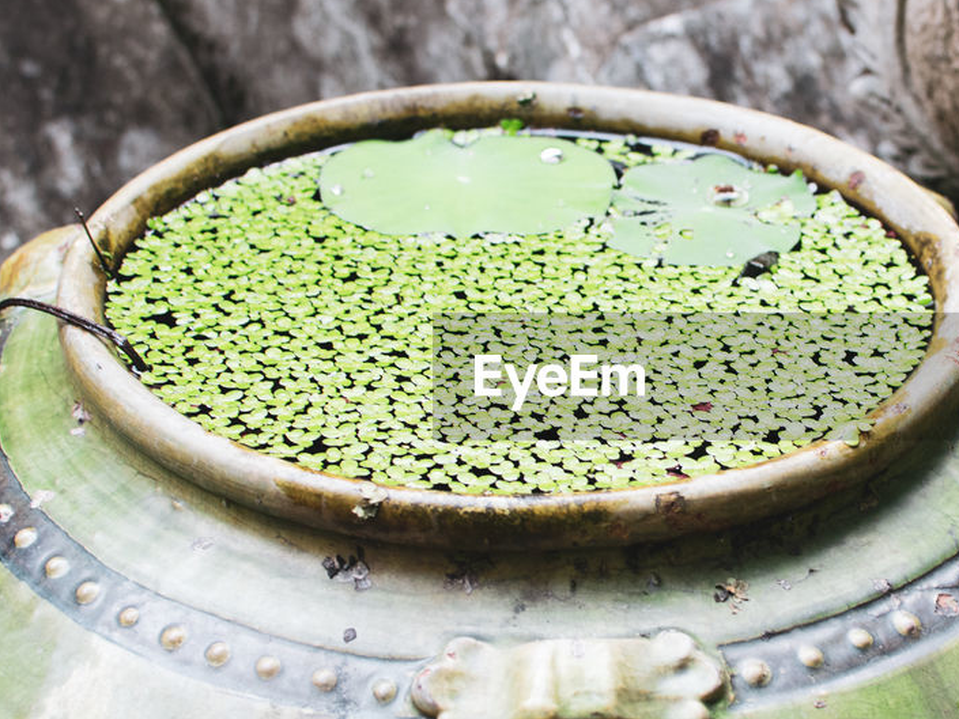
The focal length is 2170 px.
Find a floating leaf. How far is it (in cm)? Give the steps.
Location: (465, 186)
Edge pixels: (320, 182), (612, 186)
Apparent size = √((612 - 320)² + (186 - 182)²) = 292 px
Physical size ≈ 15.8 cm
Distance = focal length · physical size / apparent size = 2170 · 15.8 / 292 = 117.4 cm
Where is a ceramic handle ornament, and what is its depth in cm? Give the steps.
Location: (567, 689)
Edge pixels: (411, 696), (720, 682)
Apparent size = √((720 - 411)² + (696 - 682)²) = 309 px
Physical size ≈ 12.4 cm
Distance = focal length · physical size / apparent size = 2170 · 12.4 / 309 = 87.1 cm
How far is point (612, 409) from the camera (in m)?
1.012
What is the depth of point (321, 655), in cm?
88.1
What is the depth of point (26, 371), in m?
1.022
